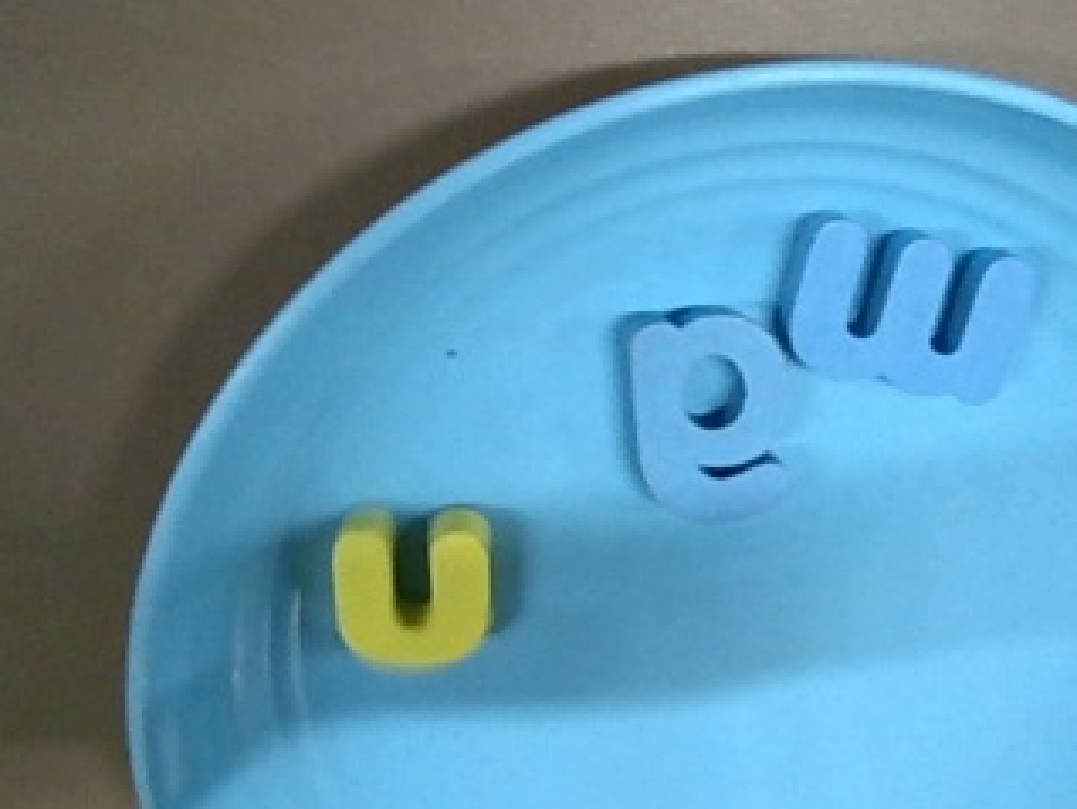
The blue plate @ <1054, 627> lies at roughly 23 cm from the camera.
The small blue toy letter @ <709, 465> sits 20 cm from the camera.
